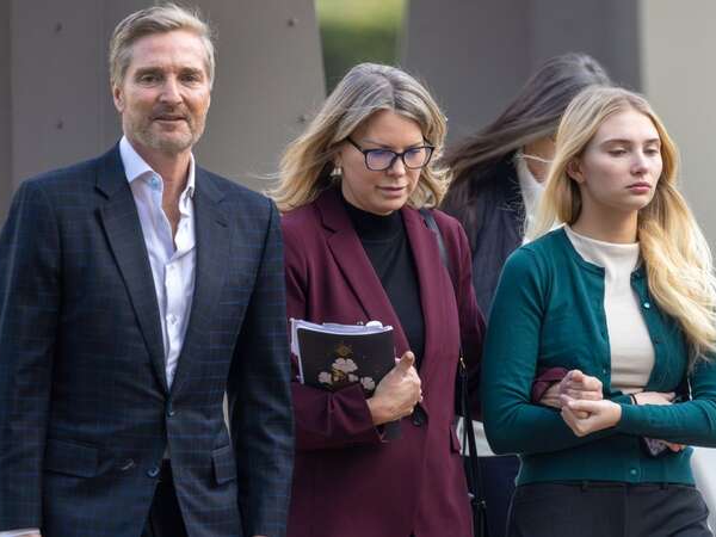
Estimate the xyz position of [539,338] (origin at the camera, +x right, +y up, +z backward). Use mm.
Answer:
(411, -158, -7538)

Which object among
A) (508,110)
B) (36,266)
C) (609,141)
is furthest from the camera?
(508,110)

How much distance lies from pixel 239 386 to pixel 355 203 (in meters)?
0.81

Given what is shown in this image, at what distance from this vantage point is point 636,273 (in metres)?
7.65

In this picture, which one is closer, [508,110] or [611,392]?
[611,392]

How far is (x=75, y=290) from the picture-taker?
6567 millimetres

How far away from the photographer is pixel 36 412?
6.49m

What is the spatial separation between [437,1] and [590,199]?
5255 millimetres

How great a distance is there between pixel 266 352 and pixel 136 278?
0.49 m

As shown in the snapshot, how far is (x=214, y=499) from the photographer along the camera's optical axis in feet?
22.2

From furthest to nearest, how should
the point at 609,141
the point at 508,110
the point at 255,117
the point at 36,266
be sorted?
the point at 255,117, the point at 508,110, the point at 609,141, the point at 36,266

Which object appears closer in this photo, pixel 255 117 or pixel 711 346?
pixel 711 346

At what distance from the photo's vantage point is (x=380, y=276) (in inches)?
301

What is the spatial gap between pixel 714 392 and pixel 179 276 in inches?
55.6

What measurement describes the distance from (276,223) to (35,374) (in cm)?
86

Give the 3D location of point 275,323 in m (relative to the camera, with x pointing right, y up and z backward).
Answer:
(-0.17, -0.12, -7.00)

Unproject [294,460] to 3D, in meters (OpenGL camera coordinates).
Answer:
(-0.14, -0.42, -7.29)

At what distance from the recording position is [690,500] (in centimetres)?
744

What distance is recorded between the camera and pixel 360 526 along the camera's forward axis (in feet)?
24.1

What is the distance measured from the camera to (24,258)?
6.52 metres

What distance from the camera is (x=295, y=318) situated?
7453 mm

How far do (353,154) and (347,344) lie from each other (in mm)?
621

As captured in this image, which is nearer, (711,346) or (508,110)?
(711,346)
